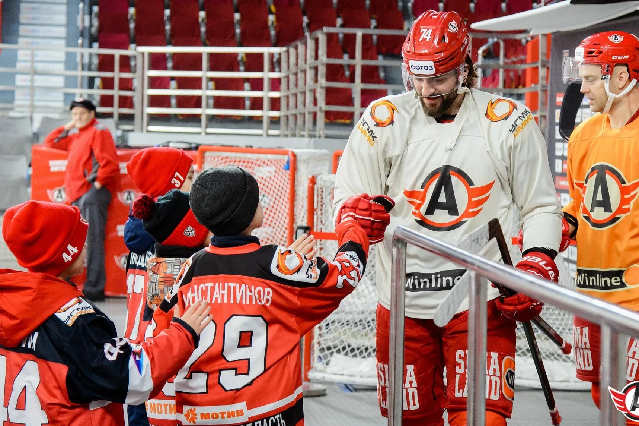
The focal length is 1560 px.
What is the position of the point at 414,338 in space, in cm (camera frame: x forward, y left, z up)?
(484, -30, -39)

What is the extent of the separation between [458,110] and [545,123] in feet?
34.3

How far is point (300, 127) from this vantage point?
18.7 m

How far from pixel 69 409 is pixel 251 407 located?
462mm

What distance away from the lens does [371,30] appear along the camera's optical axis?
15024 mm

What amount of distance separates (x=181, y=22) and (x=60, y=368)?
20939mm

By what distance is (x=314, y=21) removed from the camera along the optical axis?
83.0ft

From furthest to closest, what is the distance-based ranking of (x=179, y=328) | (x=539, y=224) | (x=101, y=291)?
(x=101, y=291) → (x=539, y=224) → (x=179, y=328)

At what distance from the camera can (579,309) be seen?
2.20 meters

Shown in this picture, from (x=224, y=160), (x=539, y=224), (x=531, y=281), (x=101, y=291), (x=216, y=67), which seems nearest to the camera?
(x=531, y=281)

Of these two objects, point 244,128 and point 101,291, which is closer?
point 101,291

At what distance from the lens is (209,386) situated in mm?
3982

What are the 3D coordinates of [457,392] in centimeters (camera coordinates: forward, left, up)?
(443, -39, -51)

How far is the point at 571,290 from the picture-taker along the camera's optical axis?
229 cm

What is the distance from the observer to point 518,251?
8936 millimetres

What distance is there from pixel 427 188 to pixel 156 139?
14651 millimetres

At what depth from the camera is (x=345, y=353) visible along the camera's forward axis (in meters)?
9.64

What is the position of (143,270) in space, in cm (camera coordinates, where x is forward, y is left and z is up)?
(598, 67, -22)

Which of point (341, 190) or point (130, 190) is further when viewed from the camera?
point (130, 190)

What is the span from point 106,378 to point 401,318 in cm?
114

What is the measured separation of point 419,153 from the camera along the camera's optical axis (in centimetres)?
488

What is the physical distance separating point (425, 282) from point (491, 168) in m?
0.40

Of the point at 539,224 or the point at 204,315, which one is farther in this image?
the point at 539,224
